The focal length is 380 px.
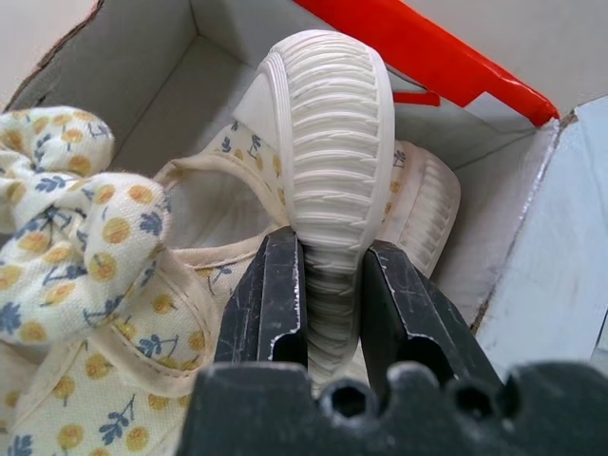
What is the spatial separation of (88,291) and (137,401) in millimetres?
43

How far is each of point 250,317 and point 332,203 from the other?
0.101 feet

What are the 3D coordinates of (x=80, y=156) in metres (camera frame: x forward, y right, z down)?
(0.089, -0.052, -0.017)

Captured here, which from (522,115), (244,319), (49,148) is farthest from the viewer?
(522,115)

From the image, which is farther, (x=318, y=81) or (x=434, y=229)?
(x=434, y=229)

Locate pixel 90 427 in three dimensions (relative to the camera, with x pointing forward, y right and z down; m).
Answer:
(0.101, -0.057, 0.055)

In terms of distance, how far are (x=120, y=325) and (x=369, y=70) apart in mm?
83

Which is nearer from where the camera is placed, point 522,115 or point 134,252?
point 134,252

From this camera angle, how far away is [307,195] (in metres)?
0.08

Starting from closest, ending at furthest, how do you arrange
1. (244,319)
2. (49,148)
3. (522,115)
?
1. (244,319)
2. (49,148)
3. (522,115)

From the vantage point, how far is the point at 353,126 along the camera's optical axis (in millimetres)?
82

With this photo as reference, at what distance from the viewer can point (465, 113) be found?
154 mm

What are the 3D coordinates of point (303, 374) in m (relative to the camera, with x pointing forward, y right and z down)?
(0.051, 0.001, 0.020)

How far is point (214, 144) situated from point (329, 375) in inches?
3.64

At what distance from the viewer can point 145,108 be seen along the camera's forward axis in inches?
7.98

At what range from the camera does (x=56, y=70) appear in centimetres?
13.0

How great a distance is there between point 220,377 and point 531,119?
0.14 m

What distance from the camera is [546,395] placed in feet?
0.15

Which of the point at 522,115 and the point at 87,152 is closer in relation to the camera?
the point at 87,152

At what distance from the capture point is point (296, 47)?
3.72 inches

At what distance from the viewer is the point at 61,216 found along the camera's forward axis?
0.08m

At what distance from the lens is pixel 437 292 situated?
0.231ft
